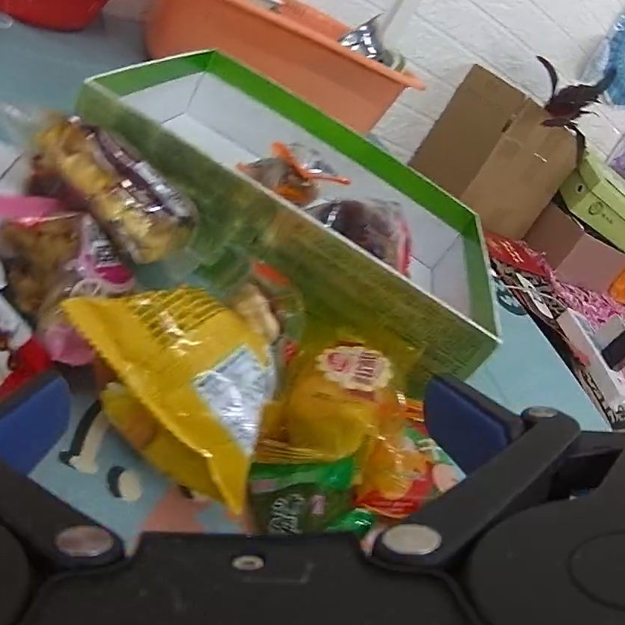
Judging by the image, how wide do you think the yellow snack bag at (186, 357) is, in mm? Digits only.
76
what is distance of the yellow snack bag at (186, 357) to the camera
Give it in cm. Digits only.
18.6
